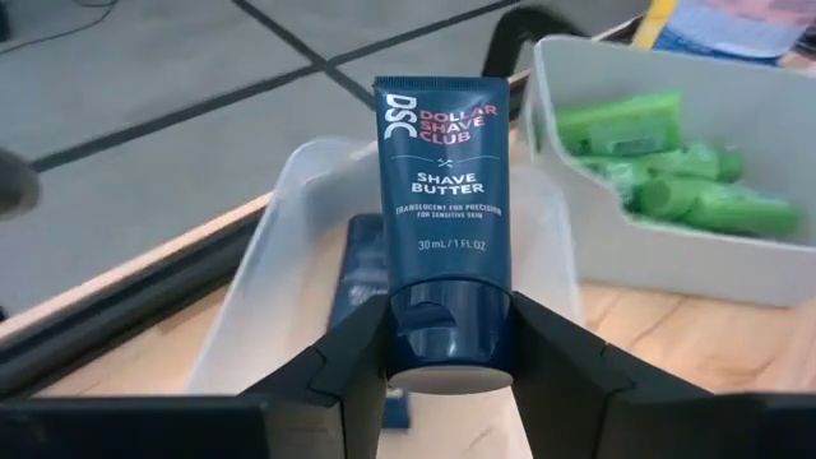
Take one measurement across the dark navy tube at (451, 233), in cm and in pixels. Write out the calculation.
Physical size ≈ 3.0 cm
Opposite edges: (385, 235), (509, 233)
Apparent size = √((509 − 385)² + (235 − 233)²) = 124 px
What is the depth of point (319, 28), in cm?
225.8
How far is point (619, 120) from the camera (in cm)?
25.7
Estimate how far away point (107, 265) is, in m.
1.16
